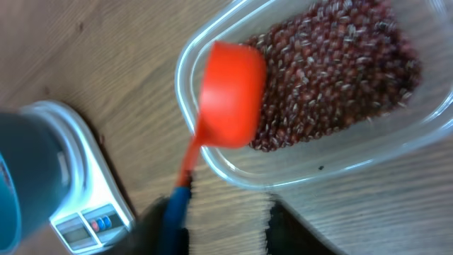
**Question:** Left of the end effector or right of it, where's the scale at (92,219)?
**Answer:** That's left.

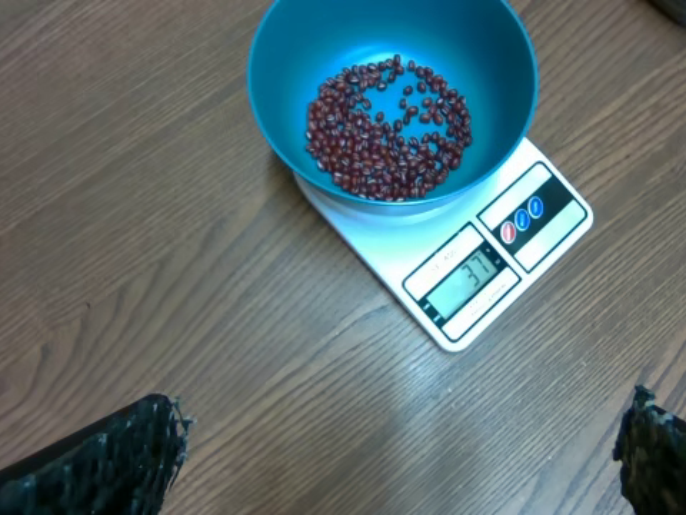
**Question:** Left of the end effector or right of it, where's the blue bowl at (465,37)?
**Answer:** That's right.

